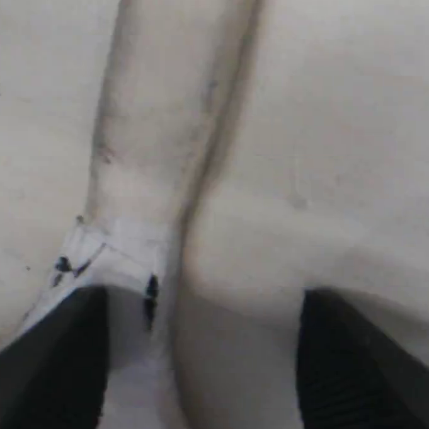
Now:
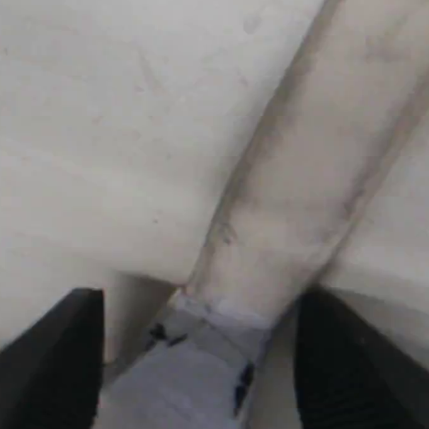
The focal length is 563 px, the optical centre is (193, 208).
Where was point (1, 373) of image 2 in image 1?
on the gripper
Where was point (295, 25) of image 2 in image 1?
out of view
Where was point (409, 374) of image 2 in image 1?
on the gripper
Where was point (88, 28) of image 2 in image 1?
out of view
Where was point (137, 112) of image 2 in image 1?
out of view
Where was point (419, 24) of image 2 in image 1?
out of view
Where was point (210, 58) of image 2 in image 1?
out of view
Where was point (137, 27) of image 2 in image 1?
out of view
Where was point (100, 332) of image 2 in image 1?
on the gripper
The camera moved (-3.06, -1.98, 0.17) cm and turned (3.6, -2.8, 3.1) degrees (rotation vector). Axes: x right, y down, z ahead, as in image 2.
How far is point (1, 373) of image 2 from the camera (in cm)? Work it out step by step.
Same point in image 1: it moves with the camera, so can't triangulate
Depth by eye ≈ 8.1 cm
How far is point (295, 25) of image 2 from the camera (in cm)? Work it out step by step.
Same point in image 1: out of view, so can't triangulate
Depth by eye ≈ 11.5 cm
